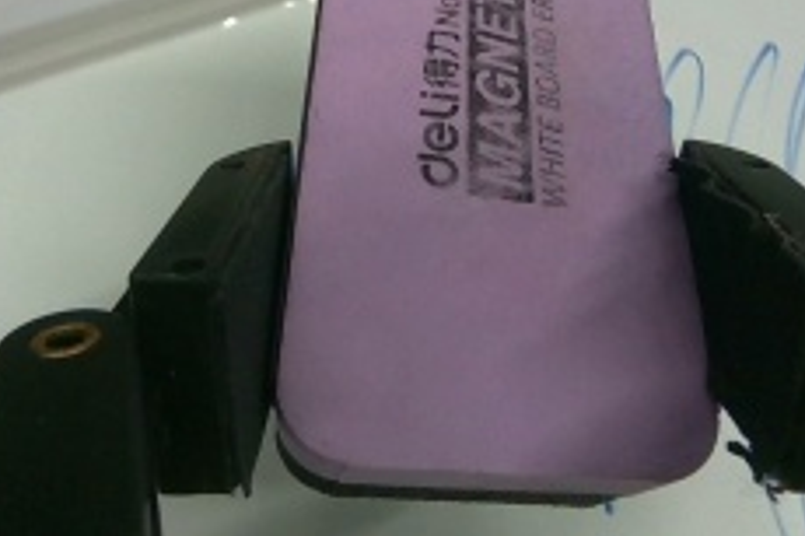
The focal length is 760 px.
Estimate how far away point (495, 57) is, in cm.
10.5
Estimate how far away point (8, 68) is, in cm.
19.0
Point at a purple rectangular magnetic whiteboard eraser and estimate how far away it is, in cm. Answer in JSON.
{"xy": [491, 355], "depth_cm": 8.5}
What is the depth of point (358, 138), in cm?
9.6
